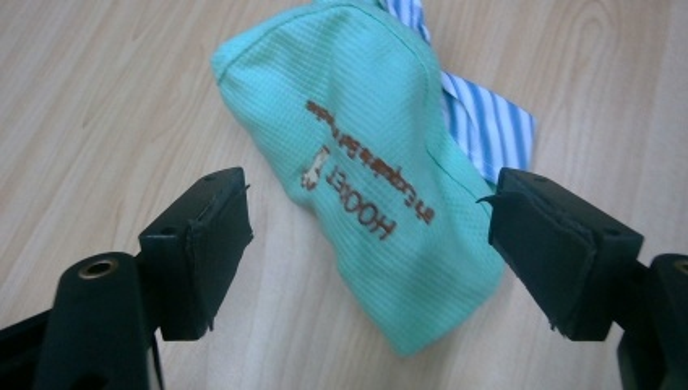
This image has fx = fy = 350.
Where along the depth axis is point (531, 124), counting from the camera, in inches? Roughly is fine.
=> 7
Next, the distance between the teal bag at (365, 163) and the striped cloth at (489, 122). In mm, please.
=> 77
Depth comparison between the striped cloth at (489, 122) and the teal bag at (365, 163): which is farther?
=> striped cloth
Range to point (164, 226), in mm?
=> 72
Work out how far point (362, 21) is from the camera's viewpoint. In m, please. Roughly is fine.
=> 0.17
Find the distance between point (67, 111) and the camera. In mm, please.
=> 258
